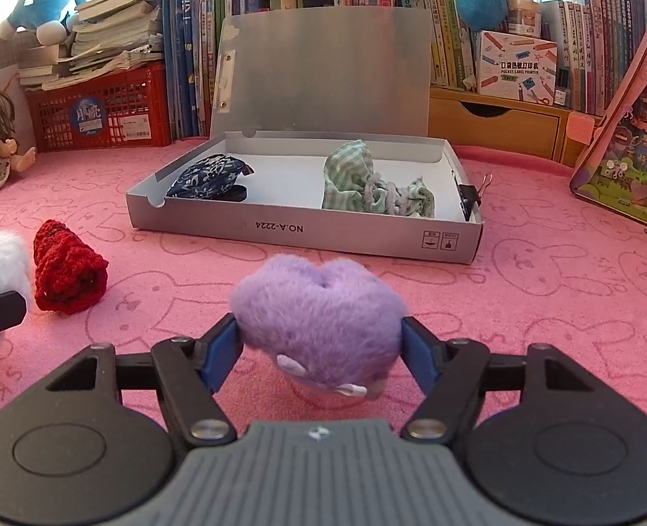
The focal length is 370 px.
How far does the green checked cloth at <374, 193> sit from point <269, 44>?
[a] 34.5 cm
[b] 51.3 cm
a
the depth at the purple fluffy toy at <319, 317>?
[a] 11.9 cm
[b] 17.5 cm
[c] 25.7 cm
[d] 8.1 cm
a
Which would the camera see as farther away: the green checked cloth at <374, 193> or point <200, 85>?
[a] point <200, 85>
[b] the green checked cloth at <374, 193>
a
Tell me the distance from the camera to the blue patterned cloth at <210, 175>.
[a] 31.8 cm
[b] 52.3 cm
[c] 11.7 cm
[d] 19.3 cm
a
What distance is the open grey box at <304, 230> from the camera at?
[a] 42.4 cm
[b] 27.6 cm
b
